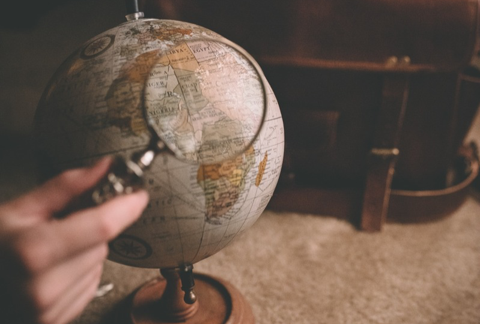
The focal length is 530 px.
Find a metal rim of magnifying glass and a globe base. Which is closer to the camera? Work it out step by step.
Metal rim of magnifying glass: pixel (261, 82), depth ≈ 37.1 cm
Globe base: pixel (199, 312), depth ≈ 46.9 cm
Comparison: 37.1 < 46.9
Closer to the camera: metal rim of magnifying glass
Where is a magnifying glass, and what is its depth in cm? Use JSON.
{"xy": [194, 108], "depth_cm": 34.4}
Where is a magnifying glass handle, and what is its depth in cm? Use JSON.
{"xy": [127, 173], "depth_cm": 29.4}
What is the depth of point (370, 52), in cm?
56.9
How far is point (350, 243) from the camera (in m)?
0.628
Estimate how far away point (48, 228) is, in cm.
26.4
